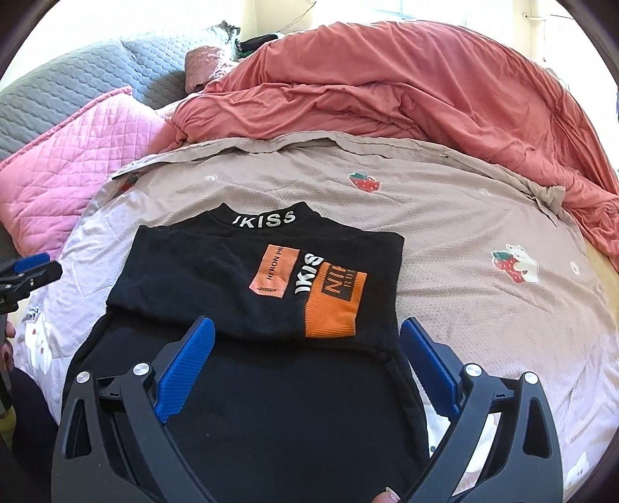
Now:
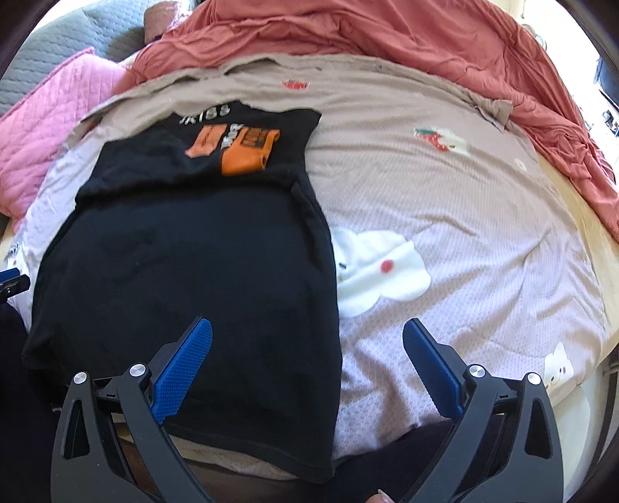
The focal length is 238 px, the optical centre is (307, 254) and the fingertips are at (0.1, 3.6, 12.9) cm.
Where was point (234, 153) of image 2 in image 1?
[317, 306]
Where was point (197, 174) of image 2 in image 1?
[271, 335]
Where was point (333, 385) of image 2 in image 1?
out of view
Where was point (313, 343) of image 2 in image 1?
out of view
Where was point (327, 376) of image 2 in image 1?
out of view
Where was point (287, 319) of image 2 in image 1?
out of view
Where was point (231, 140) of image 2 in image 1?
[309, 280]
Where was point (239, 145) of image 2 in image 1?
[321, 293]
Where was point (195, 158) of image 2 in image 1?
[263, 297]
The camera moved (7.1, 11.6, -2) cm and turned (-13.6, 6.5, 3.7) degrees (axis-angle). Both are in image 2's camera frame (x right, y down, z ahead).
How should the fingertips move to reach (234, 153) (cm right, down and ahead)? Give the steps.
Match in image 1: (317, 306)
Lens distortion: too large to triangulate
Depth by eye ~ 25.1 cm
Right of the camera ~ -8.6 cm
Down from the camera ~ -11.9 cm
From the fingertips = (right, down, depth) - fingertips = (-8.6, -11.9, 25.1) - (0.1, 3.6, 12.9) = (-8.7, -15.5, 12.2) cm
If I closed now, would that point be between the fingertips? no
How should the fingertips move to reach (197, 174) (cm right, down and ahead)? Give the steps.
Match in image 1: (271, 335)
Lens distortion: too large to triangulate
Depth by eye ~ 23.5 cm
Right of the camera ~ -12.4 cm
Down from the camera ~ -9.0 cm
From the fingertips = (right, down, depth) - fingertips = (-12.4, -9.0, 23.5) - (0.1, 3.6, 12.9) = (-12.5, -12.6, 10.6) cm
If I closed now, would that point be between the fingertips? no
